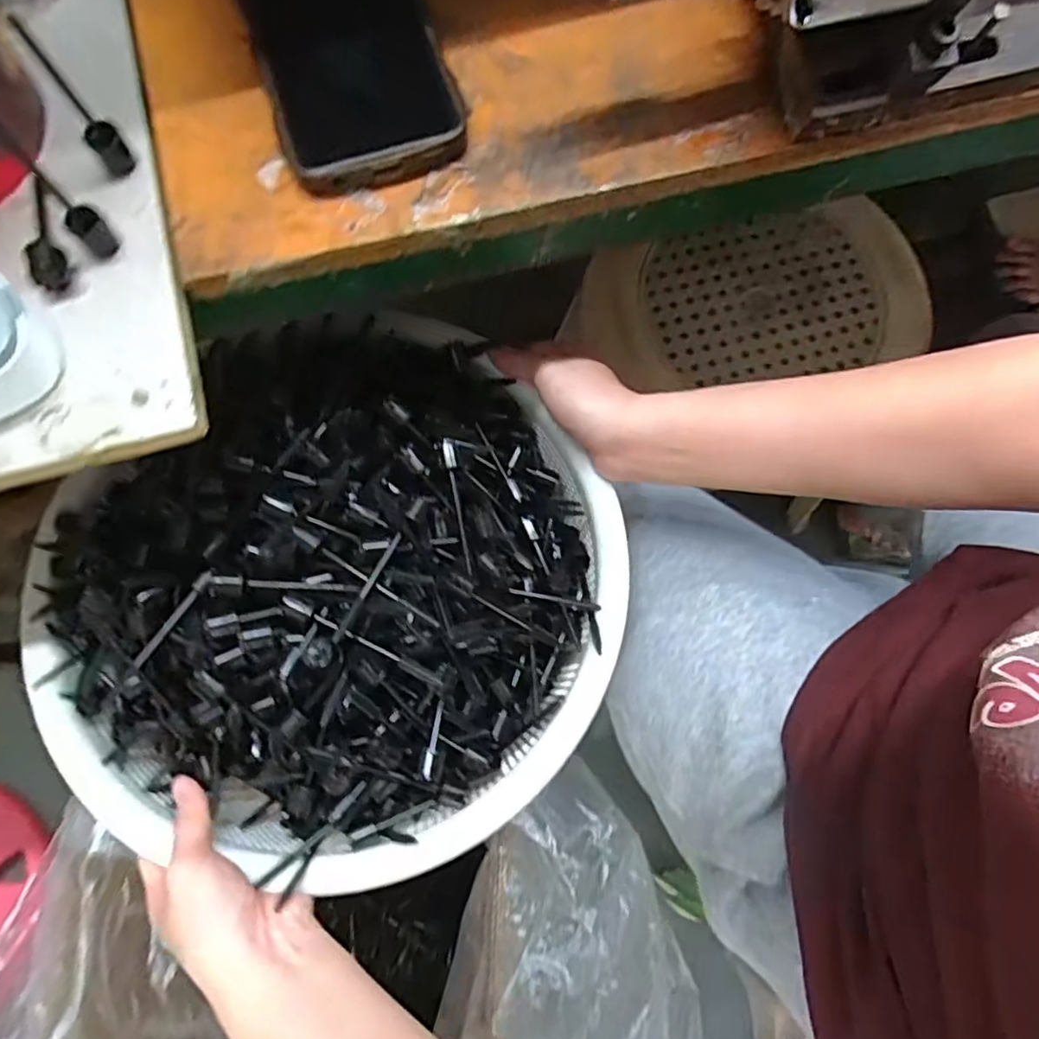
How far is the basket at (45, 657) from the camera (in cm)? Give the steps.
Endpoints: (58, 776), (611, 486)
Physical span ≈ 35.6 cm
Span in the image = sqrt((611 - 58)^2 + (776 - 486)^2) = 624 px
Focal length ≈ 650 px
Distance = focal length * physical span / span in the image = 650 * 35.6 / 624 = 37.1 cm
